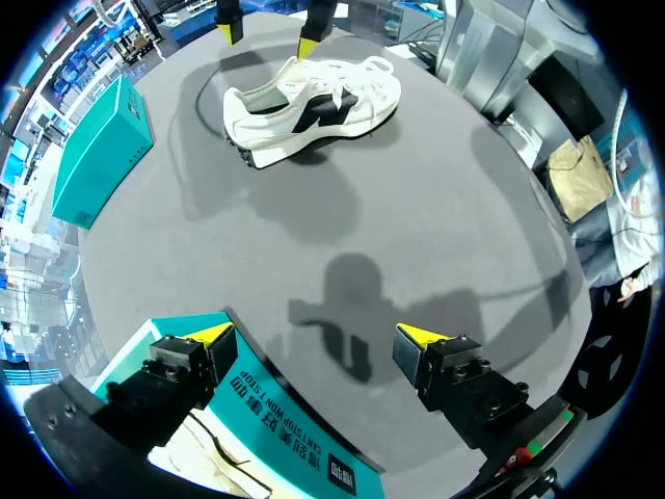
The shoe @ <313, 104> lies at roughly 238 millimeters from the camera.
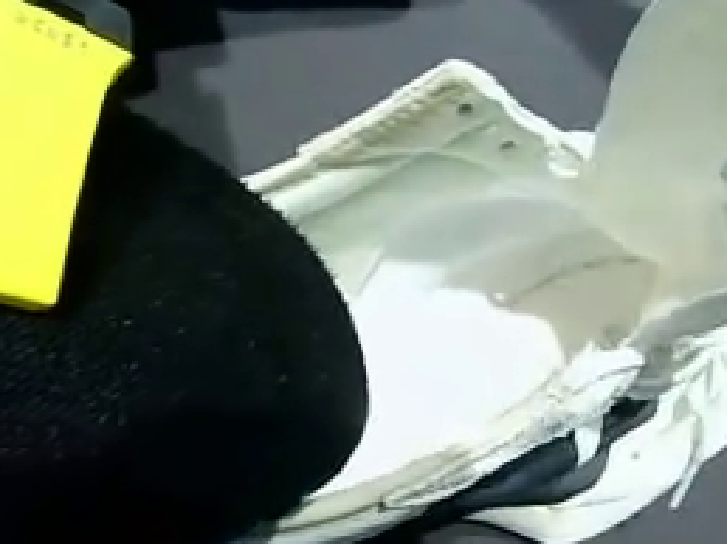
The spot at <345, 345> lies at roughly 115 millimeters from the camera.
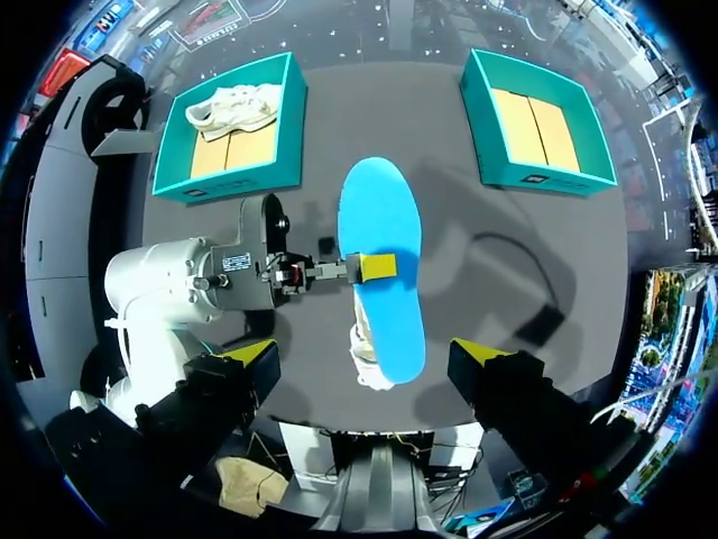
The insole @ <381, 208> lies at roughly 244 millimeters from the camera.
